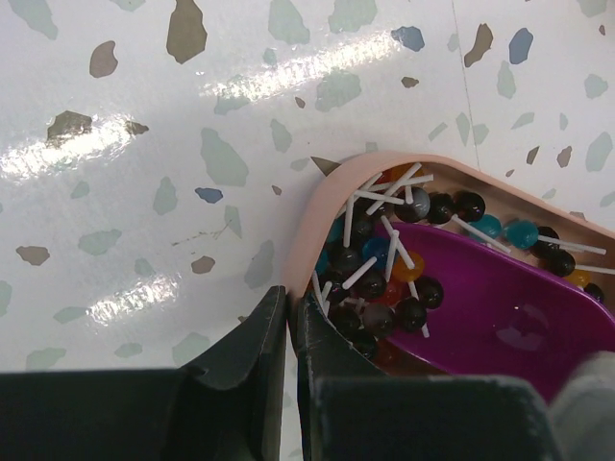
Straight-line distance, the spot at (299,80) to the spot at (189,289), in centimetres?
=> Just about 10.2 centimetres.
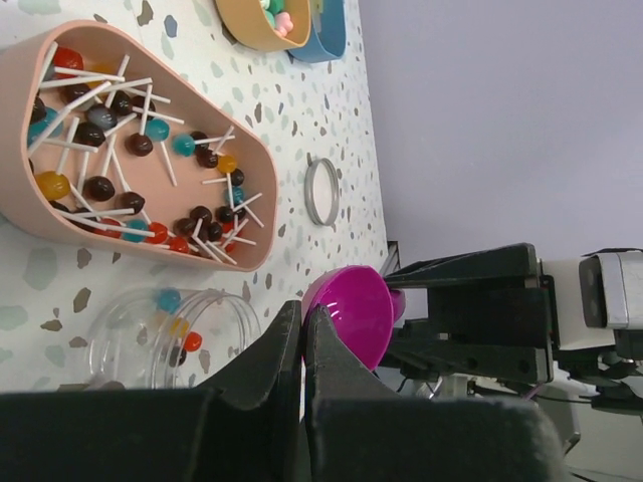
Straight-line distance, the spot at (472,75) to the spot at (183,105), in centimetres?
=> Just about 58.7 centimetres.
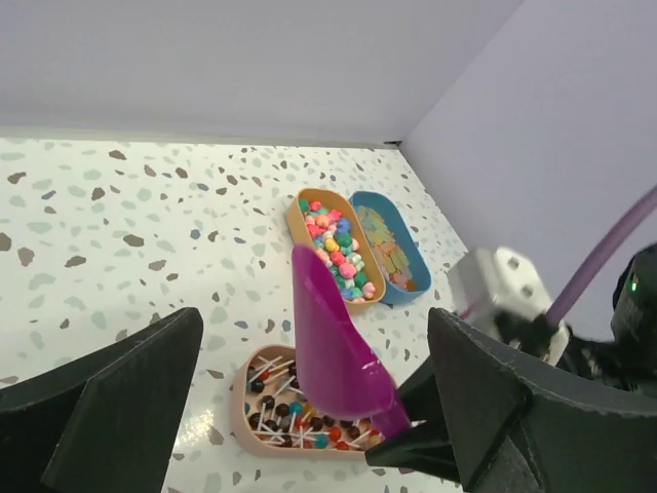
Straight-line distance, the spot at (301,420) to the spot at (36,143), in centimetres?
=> Just about 42.2 centimetres.
